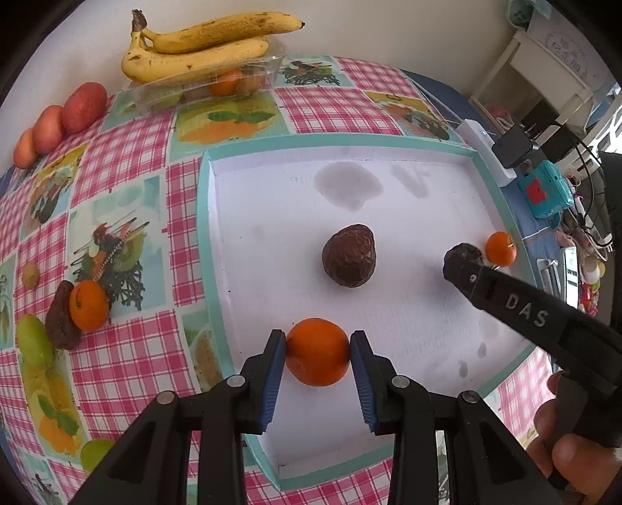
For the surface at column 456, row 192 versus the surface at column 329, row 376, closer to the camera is the surface at column 329, row 376.
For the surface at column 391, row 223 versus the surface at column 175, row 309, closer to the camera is the surface at column 175, row 309.
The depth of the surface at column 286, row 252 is sixteen centimetres.
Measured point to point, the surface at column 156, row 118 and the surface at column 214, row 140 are eleven centimetres apart.
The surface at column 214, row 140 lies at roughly eighteen centimetres from the camera.
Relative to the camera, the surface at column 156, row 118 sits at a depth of nineteen centimetres.
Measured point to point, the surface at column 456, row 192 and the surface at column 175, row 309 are twenty-eight centimetres apart.
